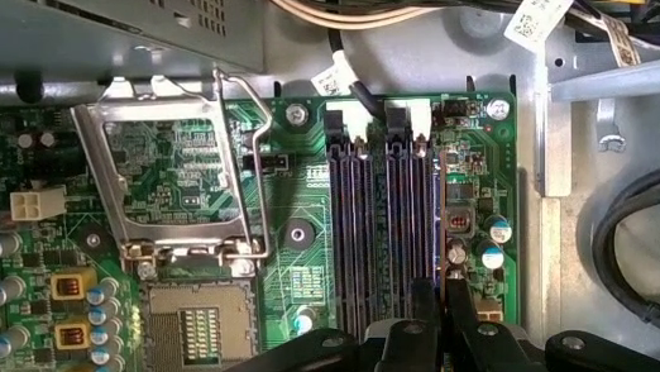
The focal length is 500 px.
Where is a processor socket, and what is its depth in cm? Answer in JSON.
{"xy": [196, 329], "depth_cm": 18.5}
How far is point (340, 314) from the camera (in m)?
0.180
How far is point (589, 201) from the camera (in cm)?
19.8
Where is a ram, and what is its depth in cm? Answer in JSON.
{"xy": [440, 228], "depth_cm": 17.7}
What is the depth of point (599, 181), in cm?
19.8
